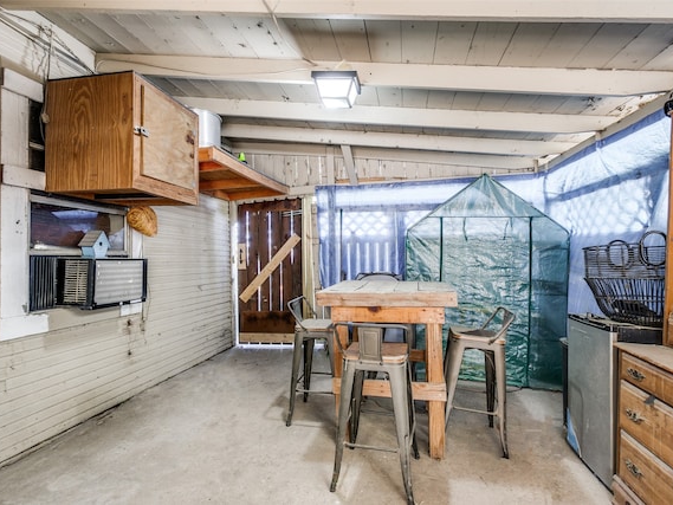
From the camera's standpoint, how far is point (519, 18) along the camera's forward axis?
1.70 meters

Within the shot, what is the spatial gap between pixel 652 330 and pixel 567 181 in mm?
2023

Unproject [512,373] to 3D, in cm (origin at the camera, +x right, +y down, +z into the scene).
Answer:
(166, 113, 338)

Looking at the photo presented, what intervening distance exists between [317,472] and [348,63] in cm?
264

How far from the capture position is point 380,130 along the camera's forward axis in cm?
387

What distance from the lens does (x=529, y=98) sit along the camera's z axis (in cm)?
277

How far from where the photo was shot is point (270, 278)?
5.01 metres

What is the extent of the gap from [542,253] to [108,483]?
3.66m

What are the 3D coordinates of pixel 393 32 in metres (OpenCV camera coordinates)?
(0.34, -1.32, 2.16)

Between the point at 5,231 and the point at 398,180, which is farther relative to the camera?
the point at 398,180

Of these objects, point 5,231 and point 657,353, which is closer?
point 657,353

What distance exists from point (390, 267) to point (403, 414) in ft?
8.28

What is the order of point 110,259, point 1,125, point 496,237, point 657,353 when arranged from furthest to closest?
point 496,237
point 110,259
point 1,125
point 657,353

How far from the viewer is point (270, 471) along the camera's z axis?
2170 millimetres

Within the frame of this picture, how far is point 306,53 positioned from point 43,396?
115 inches

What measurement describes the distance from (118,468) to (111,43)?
2915 millimetres

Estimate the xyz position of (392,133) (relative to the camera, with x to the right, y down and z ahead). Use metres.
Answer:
(0.60, -1.28, 3.87)

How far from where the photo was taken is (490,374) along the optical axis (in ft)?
8.49

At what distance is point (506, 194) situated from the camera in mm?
3401

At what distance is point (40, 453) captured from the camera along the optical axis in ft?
7.77

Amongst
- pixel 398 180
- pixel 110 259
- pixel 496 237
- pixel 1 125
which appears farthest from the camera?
pixel 398 180

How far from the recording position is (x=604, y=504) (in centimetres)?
182

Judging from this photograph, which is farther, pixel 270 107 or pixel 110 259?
pixel 270 107
